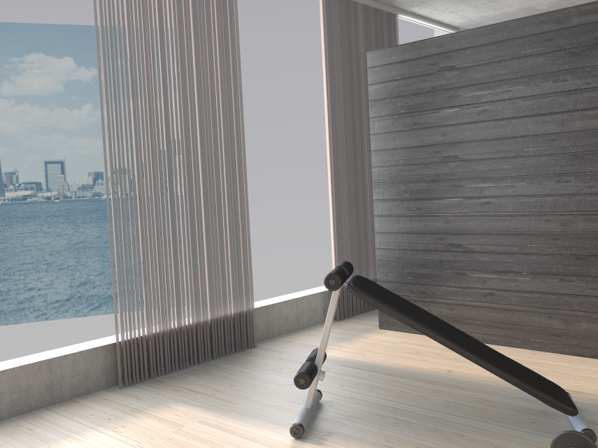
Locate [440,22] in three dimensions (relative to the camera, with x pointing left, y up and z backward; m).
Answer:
(-1.46, 2.08, -6.33)

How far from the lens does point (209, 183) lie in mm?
4198

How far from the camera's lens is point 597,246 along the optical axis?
3675 millimetres

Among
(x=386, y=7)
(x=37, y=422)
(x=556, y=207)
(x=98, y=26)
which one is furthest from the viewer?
(x=98, y=26)

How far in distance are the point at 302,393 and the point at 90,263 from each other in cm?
3050

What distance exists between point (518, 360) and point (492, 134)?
4.83 feet

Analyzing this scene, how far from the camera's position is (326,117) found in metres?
5.13

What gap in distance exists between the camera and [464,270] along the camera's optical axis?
430 centimetres

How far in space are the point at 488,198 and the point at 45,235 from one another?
100 feet

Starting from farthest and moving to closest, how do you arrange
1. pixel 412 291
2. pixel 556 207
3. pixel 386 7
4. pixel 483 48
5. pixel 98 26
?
pixel 98 26, pixel 386 7, pixel 412 291, pixel 483 48, pixel 556 207

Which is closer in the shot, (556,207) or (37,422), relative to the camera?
(37,422)

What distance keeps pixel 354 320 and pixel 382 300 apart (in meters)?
2.46

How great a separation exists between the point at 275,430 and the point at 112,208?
1637mm

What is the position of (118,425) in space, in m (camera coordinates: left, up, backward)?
(0.89, -1.00, -3.12)

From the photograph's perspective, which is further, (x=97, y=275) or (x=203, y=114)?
(x=97, y=275)

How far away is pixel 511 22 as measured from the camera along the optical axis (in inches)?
154

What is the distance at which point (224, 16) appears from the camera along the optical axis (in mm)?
4281

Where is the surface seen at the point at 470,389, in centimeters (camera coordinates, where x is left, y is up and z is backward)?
(-93, -90, -333)

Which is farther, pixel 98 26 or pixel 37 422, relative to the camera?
pixel 98 26

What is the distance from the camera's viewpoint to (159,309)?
3905 millimetres

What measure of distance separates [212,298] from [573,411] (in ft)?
7.91

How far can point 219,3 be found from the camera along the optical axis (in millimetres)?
4268

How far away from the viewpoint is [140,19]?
380 cm
